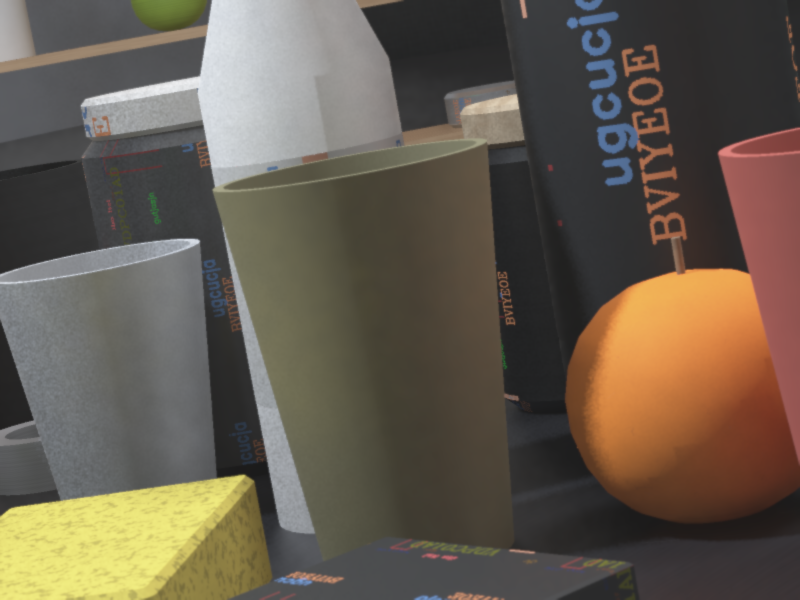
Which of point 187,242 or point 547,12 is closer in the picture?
point 547,12

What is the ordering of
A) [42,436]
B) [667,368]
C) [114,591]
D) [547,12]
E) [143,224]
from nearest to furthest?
[114,591] → [667,368] → [547,12] → [42,436] → [143,224]

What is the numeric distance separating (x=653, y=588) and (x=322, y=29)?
0.670 feet

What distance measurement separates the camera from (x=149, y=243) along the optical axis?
0.757 m

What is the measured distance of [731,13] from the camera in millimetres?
667

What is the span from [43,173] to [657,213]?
1.256ft

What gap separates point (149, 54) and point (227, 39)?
4001 millimetres

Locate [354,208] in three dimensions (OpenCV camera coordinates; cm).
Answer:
(-1.2, -2.4, 58.7)

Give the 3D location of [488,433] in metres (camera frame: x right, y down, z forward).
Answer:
(0.024, 0.037, 0.615)

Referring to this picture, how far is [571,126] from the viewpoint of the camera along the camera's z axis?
2.228ft

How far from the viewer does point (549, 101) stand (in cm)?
68.4

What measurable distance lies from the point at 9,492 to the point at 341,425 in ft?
0.869

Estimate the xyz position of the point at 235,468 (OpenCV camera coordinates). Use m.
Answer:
(-0.057, 0.059, 0.781)

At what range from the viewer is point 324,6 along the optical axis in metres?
0.670

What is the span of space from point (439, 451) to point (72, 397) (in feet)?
0.505

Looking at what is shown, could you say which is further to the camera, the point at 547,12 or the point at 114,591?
the point at 547,12

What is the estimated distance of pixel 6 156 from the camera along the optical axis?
3664 mm

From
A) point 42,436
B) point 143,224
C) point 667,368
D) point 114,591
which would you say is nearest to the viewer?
point 114,591

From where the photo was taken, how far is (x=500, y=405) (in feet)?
2.041

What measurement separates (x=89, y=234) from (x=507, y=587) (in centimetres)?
53.9

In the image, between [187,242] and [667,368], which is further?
[187,242]

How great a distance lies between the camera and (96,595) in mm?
505

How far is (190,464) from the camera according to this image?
2.368 feet
